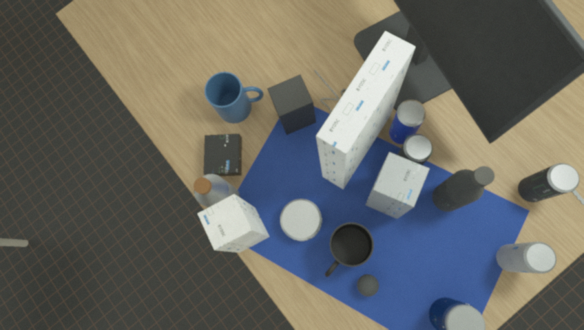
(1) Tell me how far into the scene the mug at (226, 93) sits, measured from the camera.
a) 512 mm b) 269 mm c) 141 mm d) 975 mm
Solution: d
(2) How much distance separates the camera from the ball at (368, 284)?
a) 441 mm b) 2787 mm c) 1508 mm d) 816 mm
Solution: d
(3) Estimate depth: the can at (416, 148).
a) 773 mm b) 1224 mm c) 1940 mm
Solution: a
